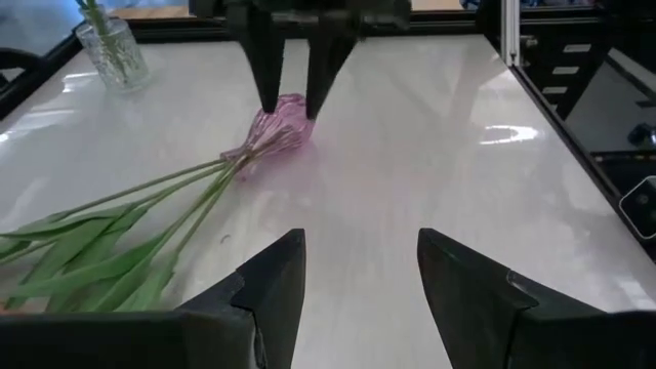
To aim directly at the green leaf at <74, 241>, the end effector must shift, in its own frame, down.
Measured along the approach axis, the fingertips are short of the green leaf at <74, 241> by 149 millimeters.
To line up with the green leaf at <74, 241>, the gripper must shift left.
